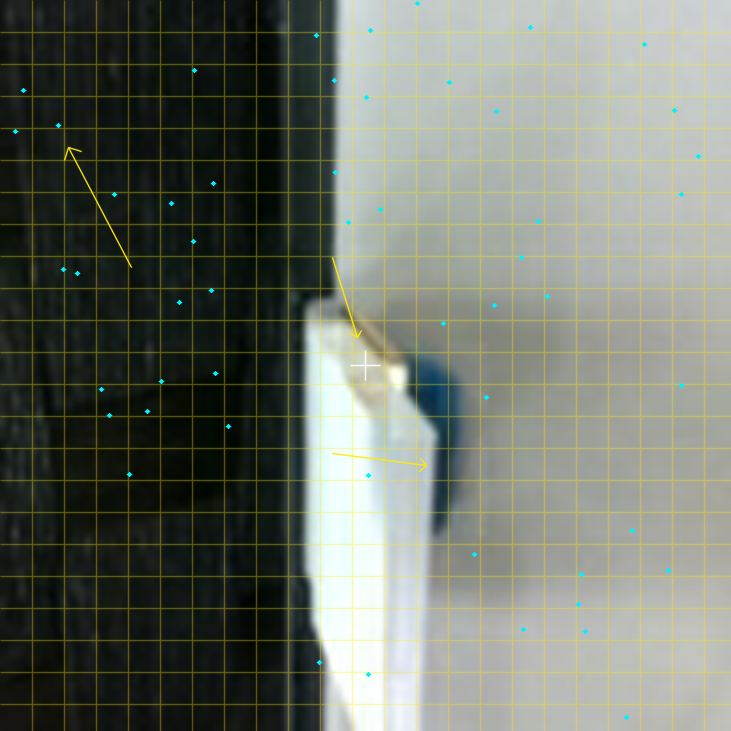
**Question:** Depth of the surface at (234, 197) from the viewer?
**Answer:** 15.8 cm

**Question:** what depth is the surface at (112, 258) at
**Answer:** 15.3 cm

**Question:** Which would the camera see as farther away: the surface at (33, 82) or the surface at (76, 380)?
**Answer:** the surface at (76, 380)

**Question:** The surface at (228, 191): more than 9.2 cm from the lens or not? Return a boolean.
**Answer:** true

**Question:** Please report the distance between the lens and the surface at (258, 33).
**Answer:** 14.6 cm

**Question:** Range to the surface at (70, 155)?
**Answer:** 14.2 cm

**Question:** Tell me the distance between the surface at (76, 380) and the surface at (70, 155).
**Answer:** 4.0 cm

